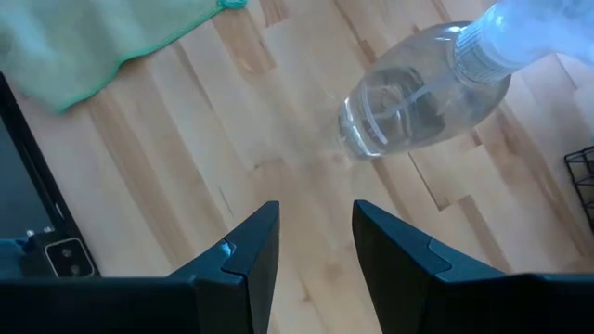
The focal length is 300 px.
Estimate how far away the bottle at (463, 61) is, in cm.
18.0
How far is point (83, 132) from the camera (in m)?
0.331
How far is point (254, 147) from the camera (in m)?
0.341
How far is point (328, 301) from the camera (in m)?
0.334
